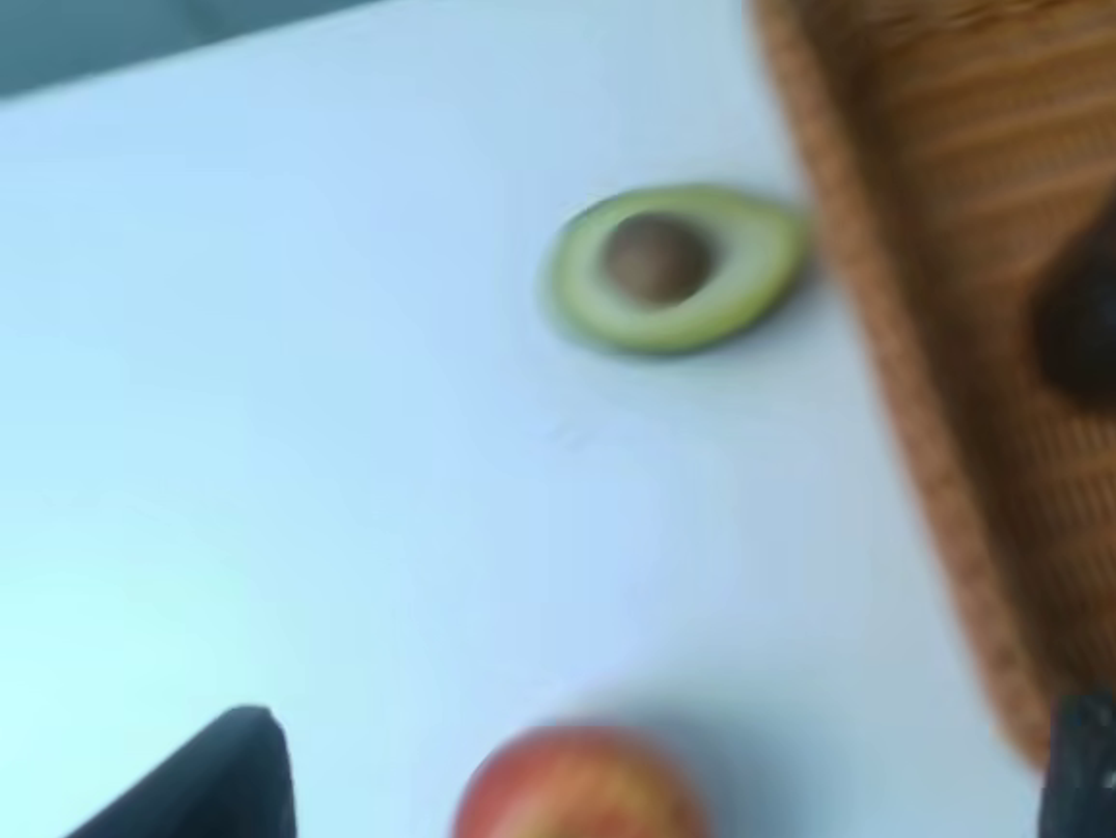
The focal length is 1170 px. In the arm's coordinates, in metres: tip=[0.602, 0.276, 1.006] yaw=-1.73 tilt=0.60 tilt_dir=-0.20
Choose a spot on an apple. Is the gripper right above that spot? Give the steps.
Apple: pixel (582, 825)
Where the gripper would land: (613, 705)
Offset right in the picture ≈ -0.010 m
Offset up in the picture ≈ -0.030 m
Picture right, in the arm's axes = (cos(yaw), sin(yaw)) = (cos(-1.73), sin(-1.73)) = (-0.159, -0.987)
Picture up, in the arm's axes = (-sin(yaw), cos(yaw)) = (0.987, -0.159)
Move = offset right · picture right + offset up · picture up = -0.010 · (-0.159, -0.987) + (-0.030) · (0.987, -0.159) = (-0.028, 0.015) m
New position = tip + move = (0.602, 0.276) + (-0.028, 0.015) = (0.574, 0.291) m
Length of the move = √((-0.028)² + 0.015²) = 0.032 m
Lined up (within 0.02 m)? 0.032 ≥ 0.02, so no
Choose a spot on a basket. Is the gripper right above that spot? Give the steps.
Basket: pixel (879, 313)
Where the gripper would land: (613, 705)
Offset right in the picture ≈ 0.079 m
Offset up in the picture ≈ 0.115 m
Picture right, in the arm's axes = (cos(yaw), sin(yaw)) = (cos(-1.73), sin(-1.73)) = (-0.159, -0.987)
Picture up, in the arm's axes = (-sin(yaw), cos(yaw)) = (0.987, -0.159)
Move = offset right · picture right + offset up · picture up = 0.079 · (-0.159, -0.987) + 0.115 · (0.987, -0.159) = (0.101, -0.096) m
New position = tip + move = (0.602, 0.276) + (0.101, -0.096) = (0.703, 0.180) m
Length of the move = √(0.101² + (-0.096)²) = 0.139 m
Lined up (within 0.02 m)? 0.139 ≥ 0.02, so no
